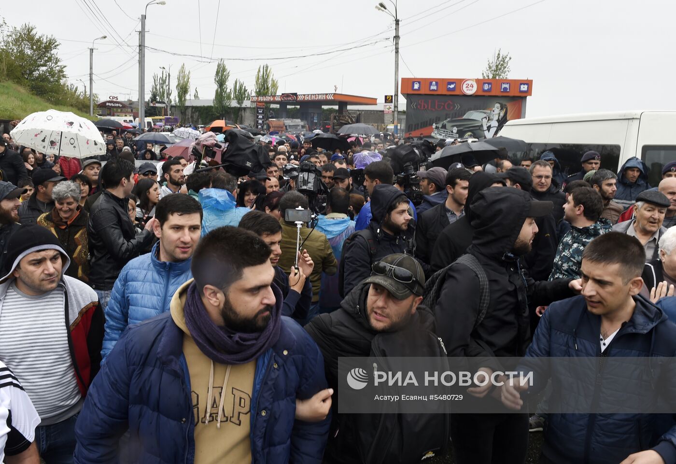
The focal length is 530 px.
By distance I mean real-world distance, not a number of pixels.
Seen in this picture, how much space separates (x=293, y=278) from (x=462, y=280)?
4.08ft

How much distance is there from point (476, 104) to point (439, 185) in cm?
2511

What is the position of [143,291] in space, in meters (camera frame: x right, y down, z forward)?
(-1.14, 0.35, 3.13)

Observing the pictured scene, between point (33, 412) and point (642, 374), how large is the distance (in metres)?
2.84

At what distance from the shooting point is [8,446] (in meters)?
2.22

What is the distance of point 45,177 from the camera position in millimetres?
6035

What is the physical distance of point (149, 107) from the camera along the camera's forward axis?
220 ft

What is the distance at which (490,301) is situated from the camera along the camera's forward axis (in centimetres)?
311

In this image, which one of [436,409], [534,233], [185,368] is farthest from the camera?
[534,233]

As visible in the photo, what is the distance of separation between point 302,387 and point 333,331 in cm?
42

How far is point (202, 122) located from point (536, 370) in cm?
7922

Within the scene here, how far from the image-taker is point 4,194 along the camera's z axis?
15.9 ft

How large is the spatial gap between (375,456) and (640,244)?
1730 mm

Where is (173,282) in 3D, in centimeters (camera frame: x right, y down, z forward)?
(-98, 30, 318)

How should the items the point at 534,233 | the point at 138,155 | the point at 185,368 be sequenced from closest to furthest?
the point at 185,368, the point at 534,233, the point at 138,155

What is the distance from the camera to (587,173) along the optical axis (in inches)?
314

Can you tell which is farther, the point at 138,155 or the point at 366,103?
the point at 366,103

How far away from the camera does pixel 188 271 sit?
323cm

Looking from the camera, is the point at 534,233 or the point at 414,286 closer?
the point at 414,286

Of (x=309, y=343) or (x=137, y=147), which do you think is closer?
(x=309, y=343)

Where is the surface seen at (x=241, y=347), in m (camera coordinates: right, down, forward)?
(-0.38, 0.45, 2.08)

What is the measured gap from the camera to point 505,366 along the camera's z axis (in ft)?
10.3

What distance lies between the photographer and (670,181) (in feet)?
18.6
